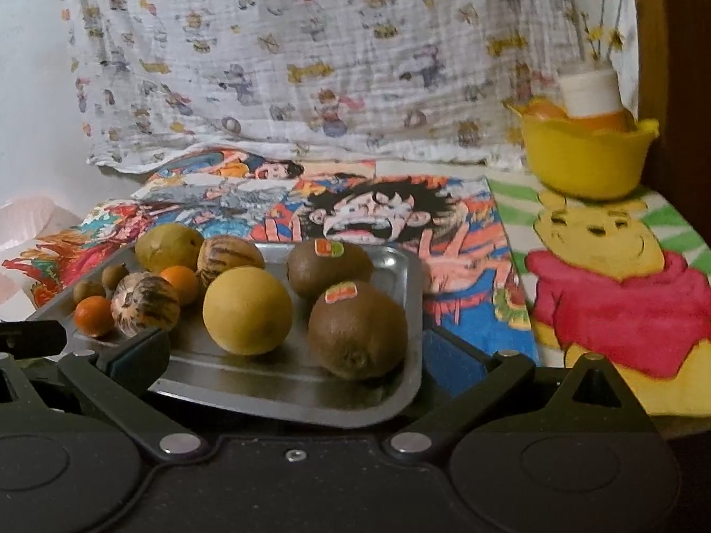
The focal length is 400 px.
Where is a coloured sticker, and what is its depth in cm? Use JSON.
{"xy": [346, 291], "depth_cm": 21.5}
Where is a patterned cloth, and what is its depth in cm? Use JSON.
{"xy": [313, 16], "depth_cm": 54.1}
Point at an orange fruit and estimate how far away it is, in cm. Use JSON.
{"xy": [94, 319], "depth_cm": 26.4}
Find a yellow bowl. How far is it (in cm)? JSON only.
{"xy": [577, 160], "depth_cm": 36.5}
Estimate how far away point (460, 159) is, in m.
0.557
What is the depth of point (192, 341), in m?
0.263
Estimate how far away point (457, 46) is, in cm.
49.3
